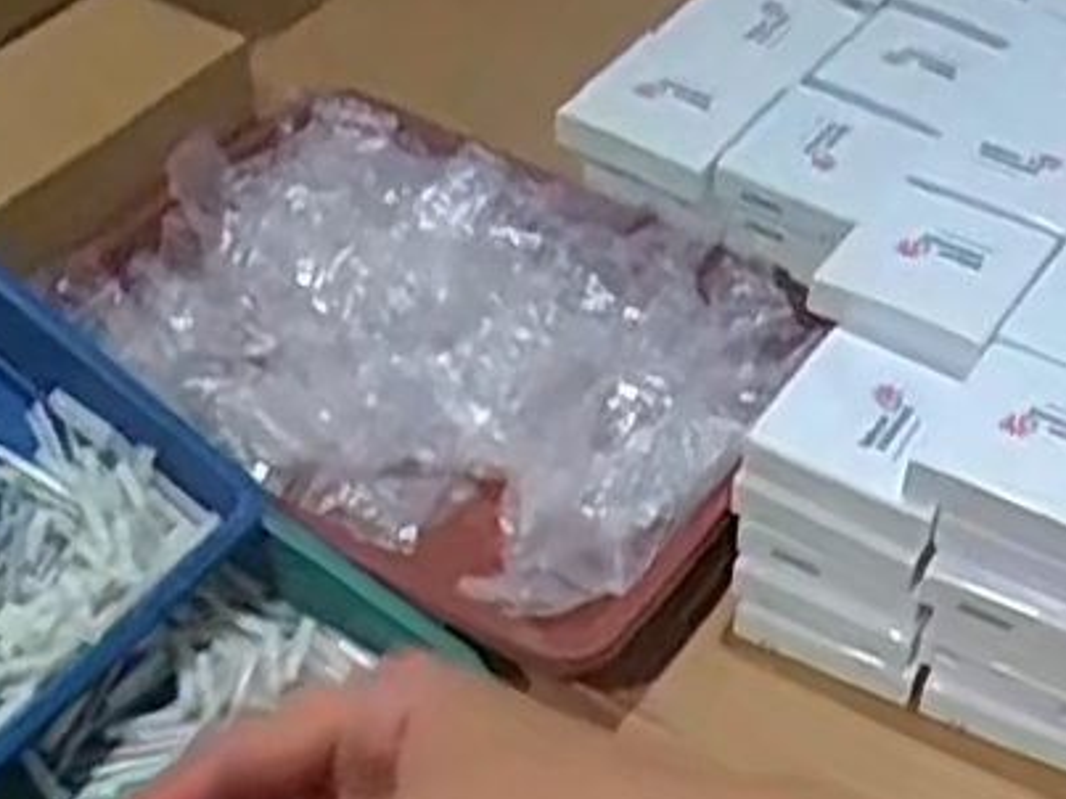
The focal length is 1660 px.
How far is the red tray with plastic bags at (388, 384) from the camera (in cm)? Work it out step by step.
Edges: (160, 202), (724, 509)
Physical size ≈ 30.9 cm
Size in pixels = √((724 - 160)² + (509 - 202)²) = 642 px
Distance = focal length × physical size / size in pixels = 1660 × 30.9 / 642 = 79.9 cm
